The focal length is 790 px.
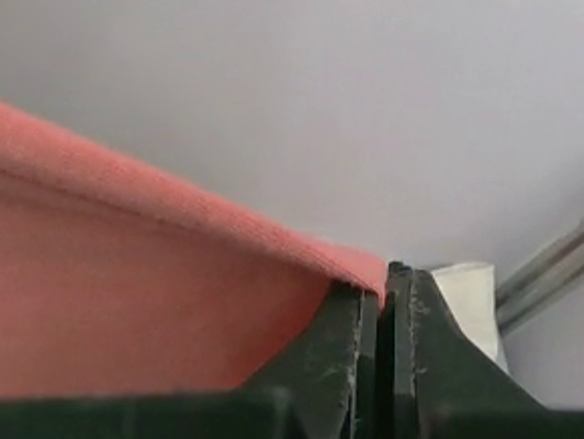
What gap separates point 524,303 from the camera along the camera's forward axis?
67.2cm

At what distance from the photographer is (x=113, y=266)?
15.3cm

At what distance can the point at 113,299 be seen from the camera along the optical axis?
15.8 cm

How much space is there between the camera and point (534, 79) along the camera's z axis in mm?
482

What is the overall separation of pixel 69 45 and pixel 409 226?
0.940 ft

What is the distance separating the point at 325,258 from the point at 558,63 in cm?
38.6

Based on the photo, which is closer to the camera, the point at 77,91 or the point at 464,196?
the point at 77,91

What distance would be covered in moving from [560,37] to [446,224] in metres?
0.204

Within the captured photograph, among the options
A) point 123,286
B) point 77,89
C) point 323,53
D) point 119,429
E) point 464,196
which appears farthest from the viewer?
point 464,196

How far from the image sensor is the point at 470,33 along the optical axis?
0.452 metres

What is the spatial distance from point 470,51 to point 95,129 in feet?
0.813

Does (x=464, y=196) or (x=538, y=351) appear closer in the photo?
(x=464, y=196)

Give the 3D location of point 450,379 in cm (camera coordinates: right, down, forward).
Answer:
(1.8, 1.8, 8.8)

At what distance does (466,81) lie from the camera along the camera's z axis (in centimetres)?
48.6

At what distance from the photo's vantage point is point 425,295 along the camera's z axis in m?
0.124

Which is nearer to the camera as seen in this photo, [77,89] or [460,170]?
[77,89]

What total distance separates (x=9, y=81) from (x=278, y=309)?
1.321 feet

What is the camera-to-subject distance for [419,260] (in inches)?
26.16

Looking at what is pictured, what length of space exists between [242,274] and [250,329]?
0.013 meters

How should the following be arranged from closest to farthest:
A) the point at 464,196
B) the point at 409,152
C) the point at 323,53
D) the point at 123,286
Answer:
the point at 123,286, the point at 323,53, the point at 409,152, the point at 464,196

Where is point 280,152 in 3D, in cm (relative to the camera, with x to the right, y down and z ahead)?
(-0.6, -4.7, 54.8)

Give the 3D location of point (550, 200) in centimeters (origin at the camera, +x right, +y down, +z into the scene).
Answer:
(20.0, -1.5, 59.0)

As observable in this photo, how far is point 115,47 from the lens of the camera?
1.549ft
